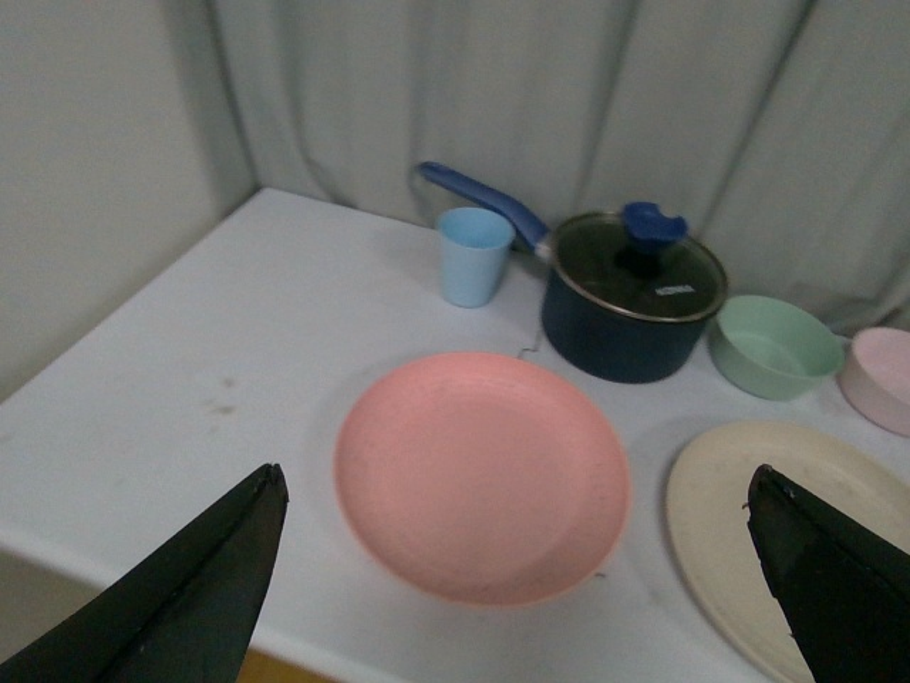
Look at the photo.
- how far the pink plate near (479, 474) from gripper fingers
- approximately 35.9 centimeters
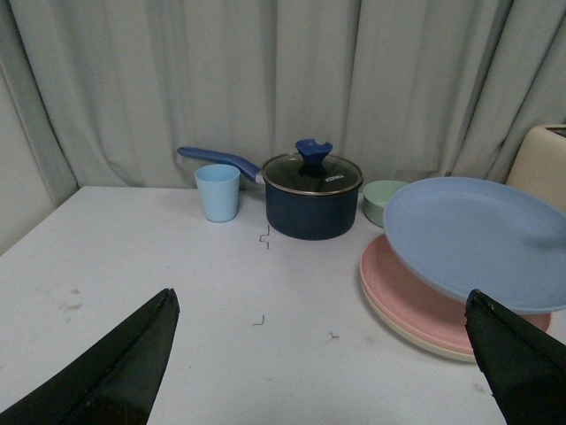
- how far the blue plate near (477, 238) from gripper fingers
- approximately 41.1 centimeters
